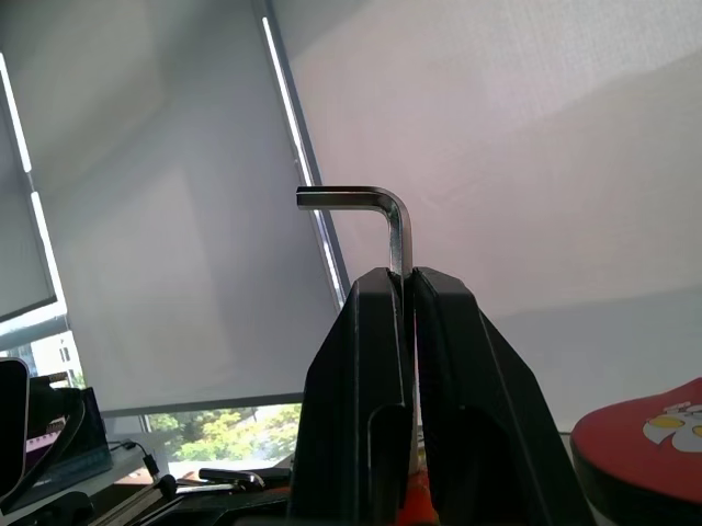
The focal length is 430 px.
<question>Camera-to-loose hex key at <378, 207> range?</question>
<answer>10.7 centimeters</answer>
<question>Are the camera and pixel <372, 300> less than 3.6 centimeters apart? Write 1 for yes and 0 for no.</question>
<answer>0</answer>
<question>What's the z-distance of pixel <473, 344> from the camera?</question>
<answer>6.8 centimeters</answer>
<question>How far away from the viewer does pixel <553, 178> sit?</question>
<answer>66.1 centimeters</answer>
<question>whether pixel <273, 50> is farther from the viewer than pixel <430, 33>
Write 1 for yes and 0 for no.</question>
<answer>1</answer>
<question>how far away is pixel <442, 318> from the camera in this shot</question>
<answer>7.2 centimeters</answer>
